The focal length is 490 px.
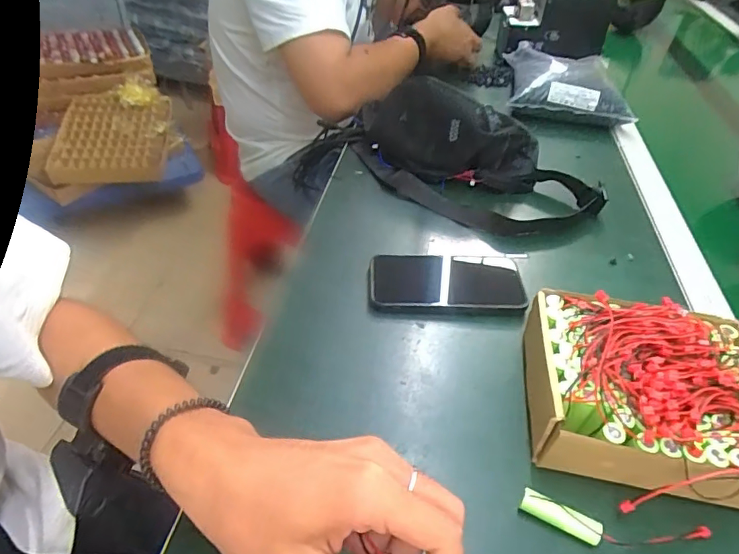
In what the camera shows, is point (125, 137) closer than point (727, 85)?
No

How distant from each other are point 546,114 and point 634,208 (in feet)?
0.87

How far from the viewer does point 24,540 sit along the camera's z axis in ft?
1.34

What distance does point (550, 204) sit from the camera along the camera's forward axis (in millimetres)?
607

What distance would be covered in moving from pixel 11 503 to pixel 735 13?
186.5 cm

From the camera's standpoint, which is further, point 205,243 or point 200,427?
point 205,243

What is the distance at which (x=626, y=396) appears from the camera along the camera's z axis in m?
0.33

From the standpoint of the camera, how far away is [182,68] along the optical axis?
7.850ft

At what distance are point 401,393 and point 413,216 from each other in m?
0.25

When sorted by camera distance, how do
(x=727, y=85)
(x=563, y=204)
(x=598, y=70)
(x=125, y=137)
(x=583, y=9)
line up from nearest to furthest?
1. (x=563, y=204)
2. (x=598, y=70)
3. (x=583, y=9)
4. (x=727, y=85)
5. (x=125, y=137)

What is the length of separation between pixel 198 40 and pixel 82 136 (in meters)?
0.90

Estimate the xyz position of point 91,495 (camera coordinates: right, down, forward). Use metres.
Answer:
(-0.255, 0.200, 0.447)

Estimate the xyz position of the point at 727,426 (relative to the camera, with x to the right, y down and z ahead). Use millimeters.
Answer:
(234, 98, 318)

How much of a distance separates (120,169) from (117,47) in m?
0.70

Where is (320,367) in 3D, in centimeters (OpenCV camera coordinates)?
(-4.0, 7.4, 39.7)

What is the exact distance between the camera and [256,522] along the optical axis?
0.22 m

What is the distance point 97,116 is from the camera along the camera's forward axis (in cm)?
161.3

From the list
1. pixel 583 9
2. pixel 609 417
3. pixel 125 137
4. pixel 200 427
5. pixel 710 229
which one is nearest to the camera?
pixel 200 427

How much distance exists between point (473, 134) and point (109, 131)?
4.593 feet

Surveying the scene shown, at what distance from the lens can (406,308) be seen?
1.463 ft

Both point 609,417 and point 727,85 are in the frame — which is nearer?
point 609,417

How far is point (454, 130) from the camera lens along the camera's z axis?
1.869 ft

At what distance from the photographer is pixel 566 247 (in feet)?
1.78
